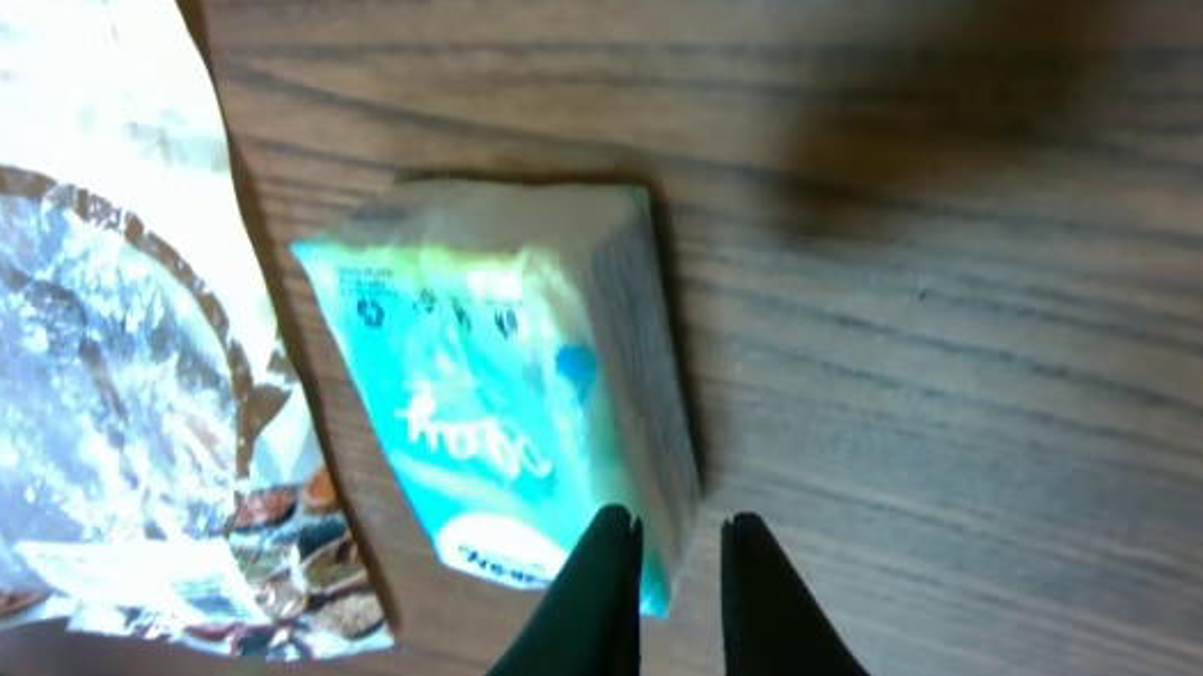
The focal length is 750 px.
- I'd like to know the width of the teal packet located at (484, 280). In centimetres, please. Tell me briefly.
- Probably around 5.2 cm.
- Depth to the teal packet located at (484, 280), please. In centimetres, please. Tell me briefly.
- 10.1 cm.
